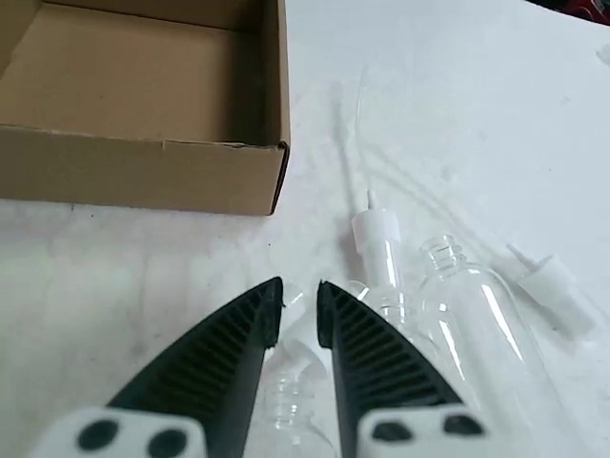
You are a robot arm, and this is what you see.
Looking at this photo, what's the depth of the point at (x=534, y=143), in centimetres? 29.3
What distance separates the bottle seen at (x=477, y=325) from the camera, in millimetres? 208
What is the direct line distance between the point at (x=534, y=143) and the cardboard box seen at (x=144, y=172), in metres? 0.250
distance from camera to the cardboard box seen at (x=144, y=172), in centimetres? 17.9
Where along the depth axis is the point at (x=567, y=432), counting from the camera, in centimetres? 19.0
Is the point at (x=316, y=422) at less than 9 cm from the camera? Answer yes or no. no
